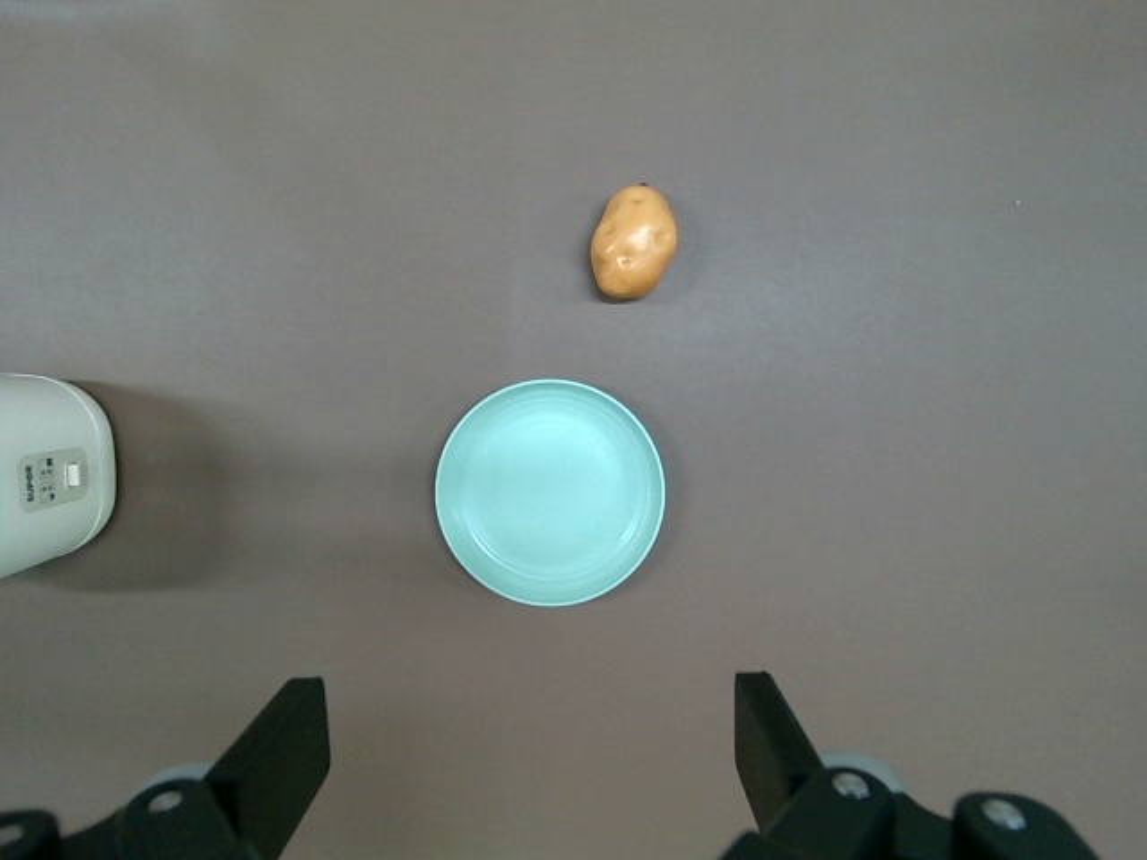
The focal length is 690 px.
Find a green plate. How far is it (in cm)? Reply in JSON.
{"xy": [551, 479], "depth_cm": 60.7}
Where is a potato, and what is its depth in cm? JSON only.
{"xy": [635, 237], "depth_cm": 54.6}
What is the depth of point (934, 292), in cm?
59.8
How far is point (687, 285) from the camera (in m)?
0.602
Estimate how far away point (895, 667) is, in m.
0.627
